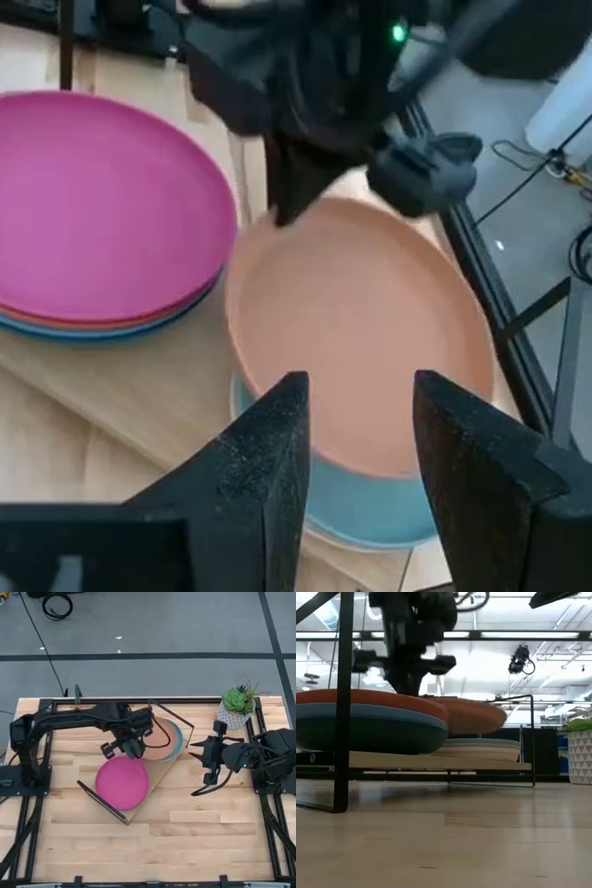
### Do the fingers need to come up or go down in the wrist cam's view to aim at the light teal plate near column 362, row 514?
down

